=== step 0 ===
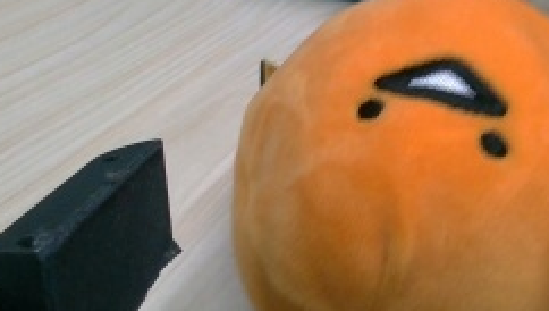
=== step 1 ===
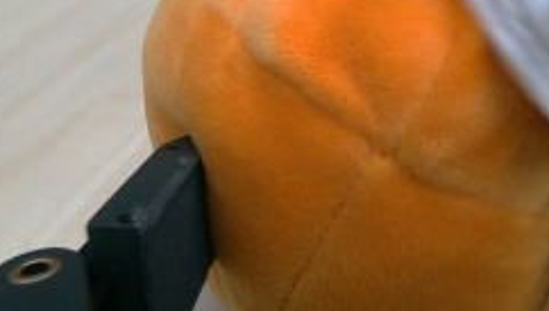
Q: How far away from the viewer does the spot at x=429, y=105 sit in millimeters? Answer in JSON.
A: {"estimate_mm": 63}
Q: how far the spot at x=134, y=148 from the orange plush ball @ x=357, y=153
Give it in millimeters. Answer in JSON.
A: {"estimate_mm": 154}
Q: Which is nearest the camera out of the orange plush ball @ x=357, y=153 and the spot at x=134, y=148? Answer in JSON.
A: {"estimate": "orange plush ball @ x=357, y=153"}
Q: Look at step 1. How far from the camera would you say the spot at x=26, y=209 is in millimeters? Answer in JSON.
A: {"estimate_mm": 191}
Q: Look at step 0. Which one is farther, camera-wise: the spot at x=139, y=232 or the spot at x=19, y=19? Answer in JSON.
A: {"estimate": "spot at x=19, y=19"}
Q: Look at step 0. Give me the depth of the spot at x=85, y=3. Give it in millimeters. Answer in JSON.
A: {"estimate_mm": 343}
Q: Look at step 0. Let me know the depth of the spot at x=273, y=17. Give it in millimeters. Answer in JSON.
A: {"estimate_mm": 328}
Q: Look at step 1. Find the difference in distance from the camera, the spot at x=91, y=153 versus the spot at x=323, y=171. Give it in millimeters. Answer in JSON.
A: {"estimate_mm": 136}
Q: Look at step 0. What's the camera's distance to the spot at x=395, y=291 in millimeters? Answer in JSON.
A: {"estimate_mm": 82}
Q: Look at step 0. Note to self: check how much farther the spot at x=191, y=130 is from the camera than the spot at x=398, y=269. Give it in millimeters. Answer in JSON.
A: {"estimate_mm": 168}
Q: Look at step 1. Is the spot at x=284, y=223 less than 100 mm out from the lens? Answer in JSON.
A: {"estimate": true}
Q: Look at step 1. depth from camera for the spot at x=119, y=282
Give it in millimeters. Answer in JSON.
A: {"estimate_mm": 65}
